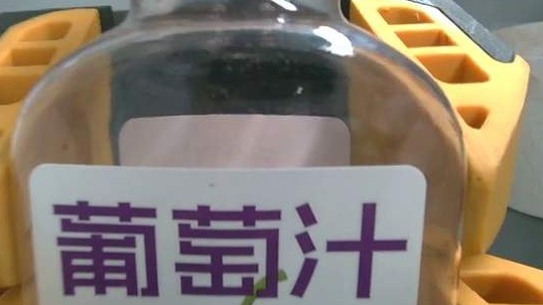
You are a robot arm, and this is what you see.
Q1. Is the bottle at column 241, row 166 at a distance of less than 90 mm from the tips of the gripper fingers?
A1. yes

